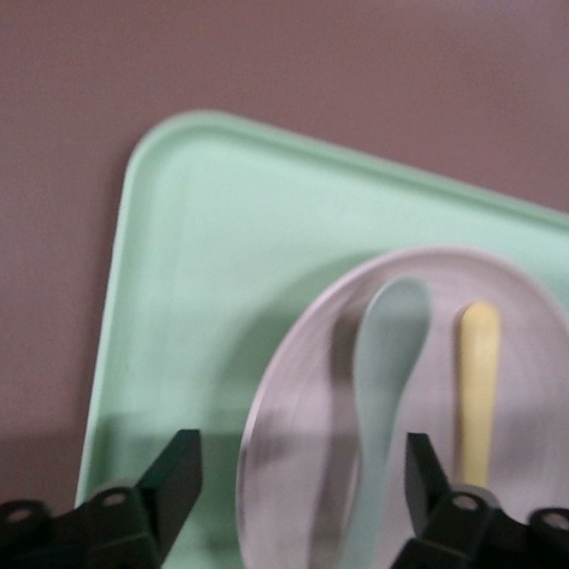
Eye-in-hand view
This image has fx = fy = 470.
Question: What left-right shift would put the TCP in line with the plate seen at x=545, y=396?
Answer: About 13 centimetres to the right.

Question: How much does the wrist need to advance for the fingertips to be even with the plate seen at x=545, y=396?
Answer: It's 9 centimetres.

